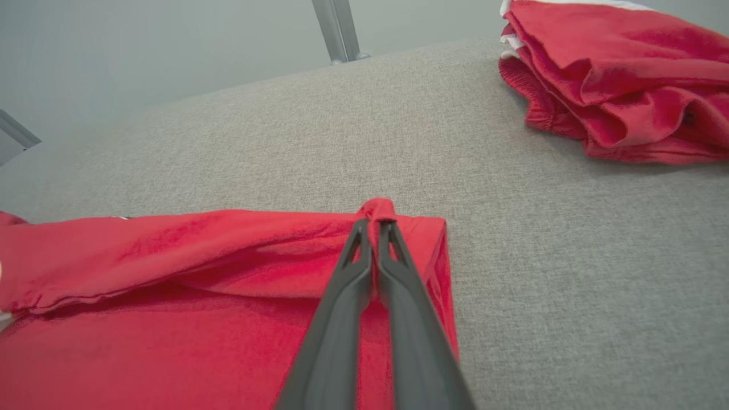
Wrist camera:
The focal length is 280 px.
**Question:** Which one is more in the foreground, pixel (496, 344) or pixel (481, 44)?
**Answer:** pixel (496, 344)

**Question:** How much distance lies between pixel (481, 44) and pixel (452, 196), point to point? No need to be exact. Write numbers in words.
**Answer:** twenty-three centimetres

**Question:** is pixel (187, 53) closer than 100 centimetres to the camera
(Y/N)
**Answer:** Y

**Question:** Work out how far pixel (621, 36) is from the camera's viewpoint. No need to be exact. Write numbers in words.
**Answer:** twenty centimetres

